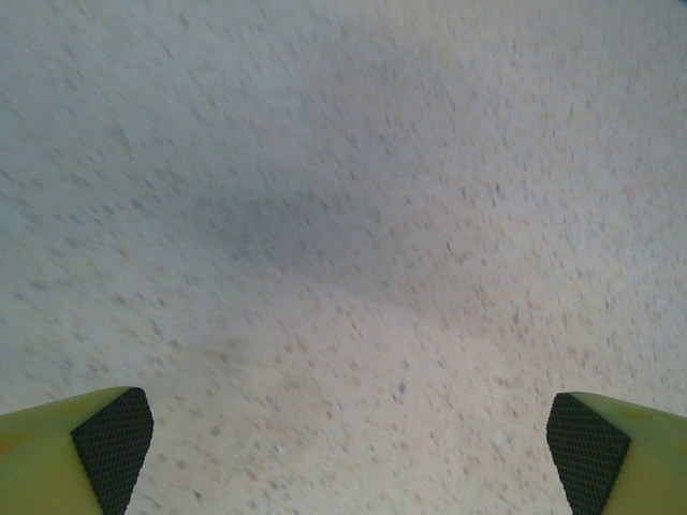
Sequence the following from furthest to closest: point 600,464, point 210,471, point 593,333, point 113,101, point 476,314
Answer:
point 593,333, point 476,314, point 113,101, point 210,471, point 600,464

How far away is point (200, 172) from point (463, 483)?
21.2 centimetres

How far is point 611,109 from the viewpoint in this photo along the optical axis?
321 mm

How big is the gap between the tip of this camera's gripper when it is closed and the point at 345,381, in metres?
0.122

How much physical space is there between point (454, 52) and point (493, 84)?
0.035m

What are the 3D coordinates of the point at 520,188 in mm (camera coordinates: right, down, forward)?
(117, -45, 276)

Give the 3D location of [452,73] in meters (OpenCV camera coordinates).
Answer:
(0.074, -0.124, 0.281)

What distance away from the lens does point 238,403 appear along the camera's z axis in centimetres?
19.5

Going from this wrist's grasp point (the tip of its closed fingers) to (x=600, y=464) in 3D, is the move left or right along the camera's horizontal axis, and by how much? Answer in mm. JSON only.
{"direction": "right", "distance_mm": 45}

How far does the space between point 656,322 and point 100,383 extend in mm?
338

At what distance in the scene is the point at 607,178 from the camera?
30.2 cm

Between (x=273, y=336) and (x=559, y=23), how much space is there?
32.7 centimetres

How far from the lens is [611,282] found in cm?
28.1

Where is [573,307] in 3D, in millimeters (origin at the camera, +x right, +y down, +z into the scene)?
(148, 32, 266)

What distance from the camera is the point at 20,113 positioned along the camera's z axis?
0.641 ft

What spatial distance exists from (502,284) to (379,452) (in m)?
0.122

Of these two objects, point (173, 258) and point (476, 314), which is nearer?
point (173, 258)

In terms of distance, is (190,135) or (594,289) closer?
(190,135)

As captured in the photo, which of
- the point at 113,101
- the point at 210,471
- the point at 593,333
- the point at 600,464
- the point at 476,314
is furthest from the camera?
the point at 593,333

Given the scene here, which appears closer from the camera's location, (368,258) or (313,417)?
(313,417)

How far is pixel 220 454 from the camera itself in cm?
18.7

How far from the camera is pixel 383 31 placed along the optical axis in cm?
27.2

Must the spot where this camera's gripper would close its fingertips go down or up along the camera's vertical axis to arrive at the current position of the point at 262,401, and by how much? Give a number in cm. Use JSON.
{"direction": "down", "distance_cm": 3.5}

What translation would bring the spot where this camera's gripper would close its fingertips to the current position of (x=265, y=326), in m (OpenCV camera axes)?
(-0.040, 0.000, 0.113)

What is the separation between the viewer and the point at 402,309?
230mm

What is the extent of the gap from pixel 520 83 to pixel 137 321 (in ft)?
0.953

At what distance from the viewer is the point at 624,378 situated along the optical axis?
0.870 ft
